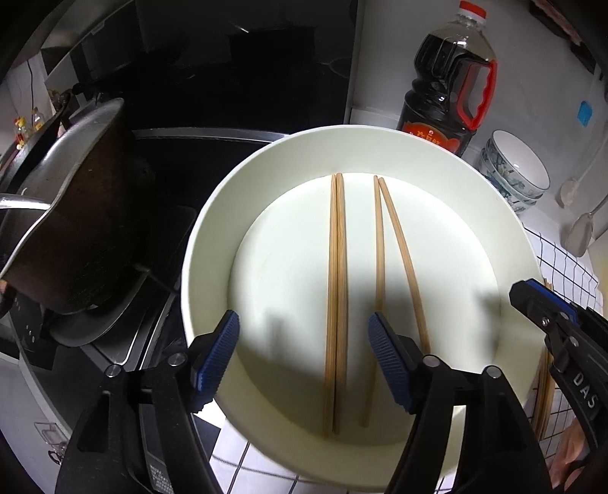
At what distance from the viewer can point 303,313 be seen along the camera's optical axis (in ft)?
0.56

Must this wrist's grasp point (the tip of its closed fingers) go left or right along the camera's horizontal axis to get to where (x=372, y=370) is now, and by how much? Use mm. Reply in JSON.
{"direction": "right", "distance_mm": 50}

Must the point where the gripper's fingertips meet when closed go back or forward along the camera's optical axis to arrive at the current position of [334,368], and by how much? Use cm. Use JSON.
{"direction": "forward", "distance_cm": 2.0}

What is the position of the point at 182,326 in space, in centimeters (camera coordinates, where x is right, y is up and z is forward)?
(-10.9, -6.4, 18.2)

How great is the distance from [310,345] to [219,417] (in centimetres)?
9.6

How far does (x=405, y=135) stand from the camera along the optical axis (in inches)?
7.86

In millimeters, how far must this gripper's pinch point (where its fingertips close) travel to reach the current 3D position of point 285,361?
49

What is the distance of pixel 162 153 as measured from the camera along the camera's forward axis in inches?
12.36

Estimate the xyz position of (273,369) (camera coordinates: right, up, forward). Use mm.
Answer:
(-22, -82, 150)

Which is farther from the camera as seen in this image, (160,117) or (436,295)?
(160,117)

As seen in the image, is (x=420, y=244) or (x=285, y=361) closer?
(x=285, y=361)

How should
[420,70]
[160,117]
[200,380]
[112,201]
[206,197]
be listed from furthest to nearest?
[160,117]
[206,197]
[420,70]
[112,201]
[200,380]

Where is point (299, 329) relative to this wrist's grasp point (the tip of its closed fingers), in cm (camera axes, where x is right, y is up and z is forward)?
(-0.3, -2.0, 3.5)

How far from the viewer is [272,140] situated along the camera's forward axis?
30.8 centimetres

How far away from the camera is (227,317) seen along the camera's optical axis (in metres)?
0.10

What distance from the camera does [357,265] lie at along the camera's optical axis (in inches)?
7.51

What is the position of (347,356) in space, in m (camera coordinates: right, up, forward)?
(0.032, -0.074, 0.156)

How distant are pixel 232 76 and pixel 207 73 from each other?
0.04 m

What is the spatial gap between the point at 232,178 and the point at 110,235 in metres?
0.10

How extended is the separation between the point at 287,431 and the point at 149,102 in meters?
0.50

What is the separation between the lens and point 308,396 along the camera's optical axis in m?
0.14

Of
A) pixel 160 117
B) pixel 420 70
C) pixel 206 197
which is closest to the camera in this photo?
pixel 420 70

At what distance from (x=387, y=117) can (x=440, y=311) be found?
0.960ft

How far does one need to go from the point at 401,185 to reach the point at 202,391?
256mm

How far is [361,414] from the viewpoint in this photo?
5.26 inches

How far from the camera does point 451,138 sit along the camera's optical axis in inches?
7.96
